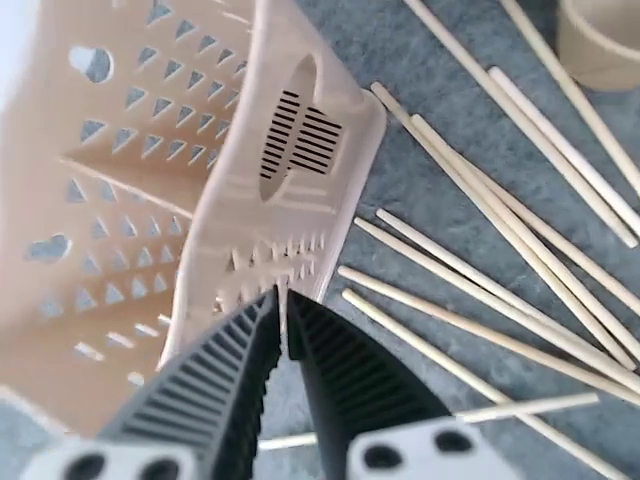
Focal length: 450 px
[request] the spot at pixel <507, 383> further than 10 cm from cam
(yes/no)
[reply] Yes
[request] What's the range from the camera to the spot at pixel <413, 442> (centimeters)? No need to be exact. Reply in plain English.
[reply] Maybe 7 cm.
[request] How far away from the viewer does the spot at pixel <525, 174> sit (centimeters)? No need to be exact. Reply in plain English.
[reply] I'd say 23 cm.
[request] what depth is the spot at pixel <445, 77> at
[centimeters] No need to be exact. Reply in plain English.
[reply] That's 24 cm.
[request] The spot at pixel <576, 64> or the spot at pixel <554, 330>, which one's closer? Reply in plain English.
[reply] The closer one is the spot at pixel <576, 64>.
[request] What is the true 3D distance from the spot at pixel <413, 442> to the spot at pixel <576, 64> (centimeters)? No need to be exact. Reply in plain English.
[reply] Just about 20 cm.
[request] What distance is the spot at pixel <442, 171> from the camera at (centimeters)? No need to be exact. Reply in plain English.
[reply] 25 cm.
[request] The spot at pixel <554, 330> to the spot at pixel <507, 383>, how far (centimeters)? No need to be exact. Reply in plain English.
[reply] 4 cm or so.
